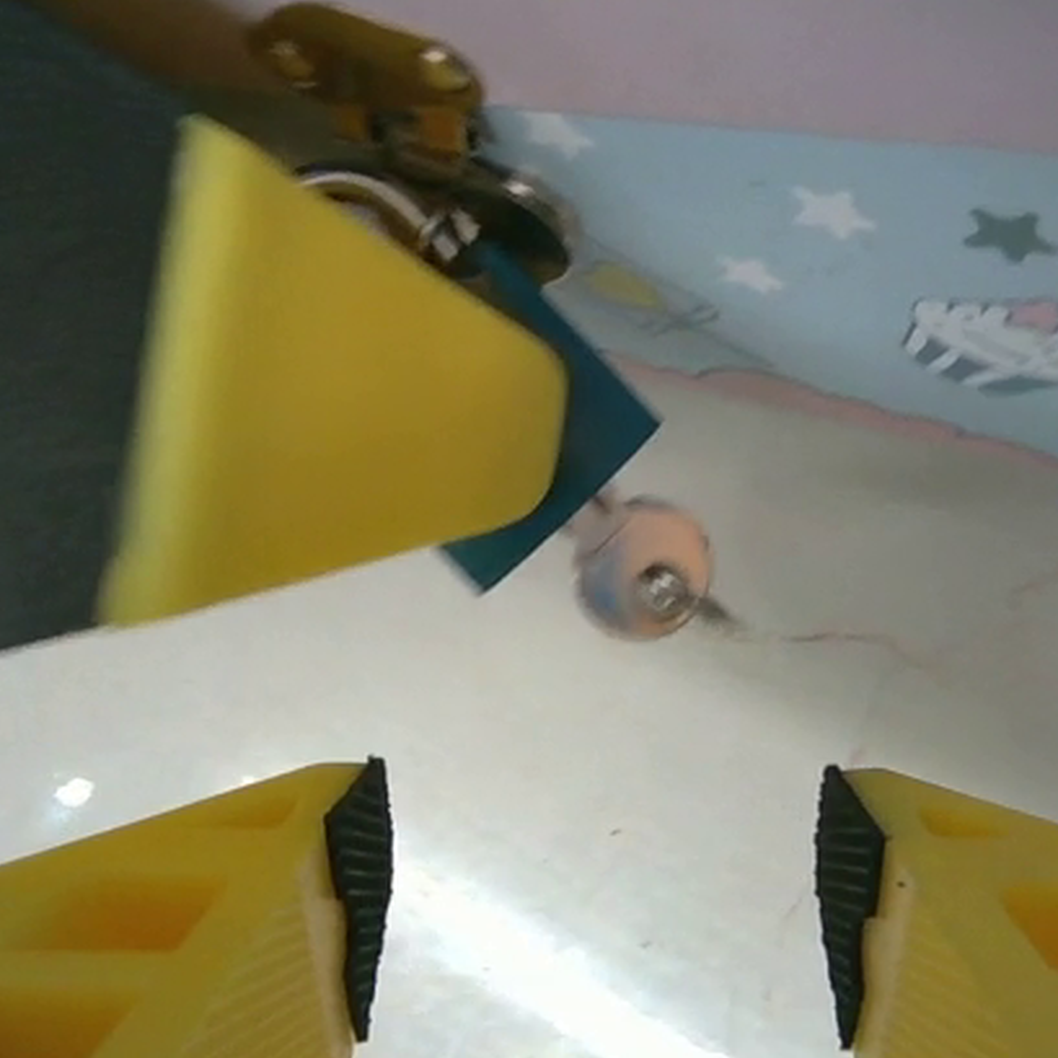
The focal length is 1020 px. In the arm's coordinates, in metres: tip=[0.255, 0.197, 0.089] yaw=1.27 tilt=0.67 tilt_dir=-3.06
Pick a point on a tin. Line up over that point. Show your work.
Tin: at (1010, 221)
Where the gripper would land: (732, 725)
Offset right in the image ≈ 0.035 m
Offset up in the image ≈ 0.048 m
Image right, in the arm's axes = (cos(yaw), sin(yaw)) = (cos(1.27), sin(1.27)) = (0.296, 0.955)
Image up, in the arm's axes = (-sin(yaw), cos(yaw)) = (-0.955, 0.296)
Move = offset right × image right + offset up × image up = 0.035 × (0.296, 0.955) + 0.048 × (-0.955, 0.296) = (-0.035, 0.048) m
Target = tip + move = (0.255, 0.197) + (-0.035, 0.048) = (0.220, 0.245) m
Distance to move = √((-0.035)² + 0.048²) = 0.059 m
Lined up to begin with (within 0.02 m)? 0.059 ≥ 0.02, so no
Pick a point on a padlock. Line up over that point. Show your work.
Padlock: at (523, 223)
Where the gripper would land: (732, 725)
Offset right in the image ≈ -0.007 m
Offset up in the image ≈ 0.055 m
Image right, in the arm's axes = (cos(yaw), sin(yaw)) = (cos(1.27), sin(1.27)) = (0.296, 0.955)
Image up, in the arm's axes = (-sin(yaw), cos(yaw)) = (-0.955, 0.296)
Move = offset right × image right + offset up × image up = -0.007 × (0.296, 0.955) + 0.055 × (-0.955, 0.296) = (-0.055, 0.010) m
Target = tip + move = (0.255, 0.197) + (-0.055, 0.010) = (0.200, 0.207) m
Distance to move = √((-0.055)² + 0.010²) = 0.056 m
Lined up to begin with (within 0.02 m)? 0.056 ≥ 0.02, so no
